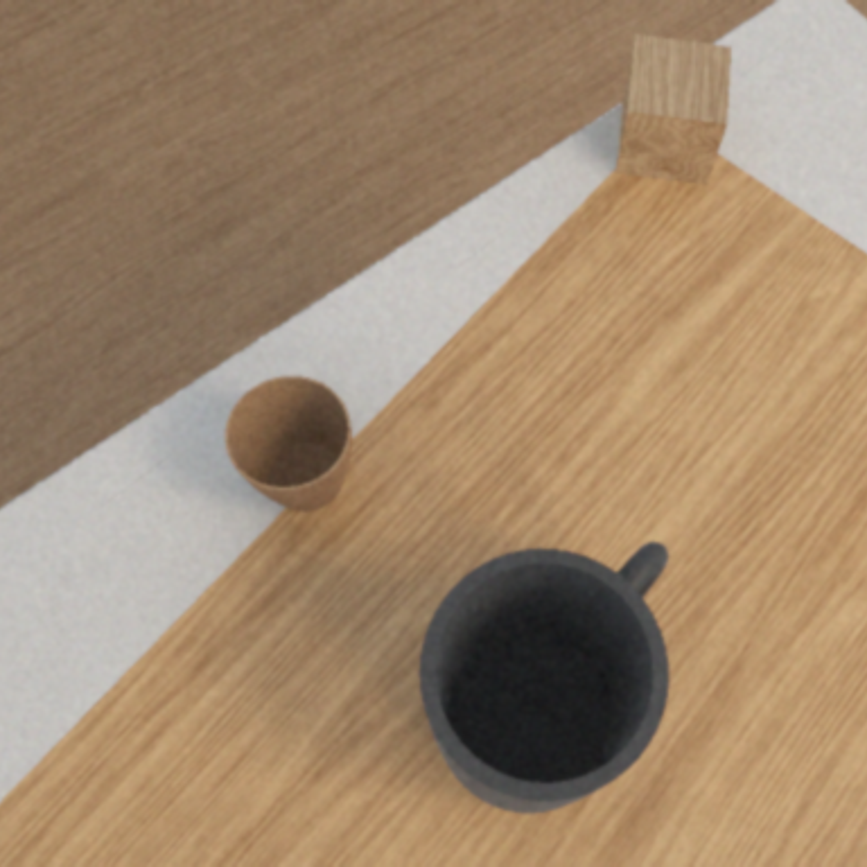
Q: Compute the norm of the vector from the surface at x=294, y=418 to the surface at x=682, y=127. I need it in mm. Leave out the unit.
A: 213
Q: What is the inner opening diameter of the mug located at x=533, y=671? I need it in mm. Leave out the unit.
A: 65
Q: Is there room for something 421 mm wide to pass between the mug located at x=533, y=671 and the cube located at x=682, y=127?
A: No.
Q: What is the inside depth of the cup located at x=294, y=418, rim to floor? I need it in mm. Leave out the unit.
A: 46
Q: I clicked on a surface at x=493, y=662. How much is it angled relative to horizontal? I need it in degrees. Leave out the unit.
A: 0
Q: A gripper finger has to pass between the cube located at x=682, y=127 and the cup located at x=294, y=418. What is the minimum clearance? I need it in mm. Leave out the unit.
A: 184
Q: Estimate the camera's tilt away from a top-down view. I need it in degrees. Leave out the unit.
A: 23
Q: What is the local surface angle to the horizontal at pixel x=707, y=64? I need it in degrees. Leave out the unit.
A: 0
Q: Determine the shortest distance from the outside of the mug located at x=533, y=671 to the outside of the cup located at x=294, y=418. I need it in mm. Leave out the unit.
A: 72
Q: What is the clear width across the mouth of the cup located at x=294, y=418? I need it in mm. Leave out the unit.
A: 44
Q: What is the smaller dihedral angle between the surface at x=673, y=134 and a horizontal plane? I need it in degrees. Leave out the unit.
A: 90
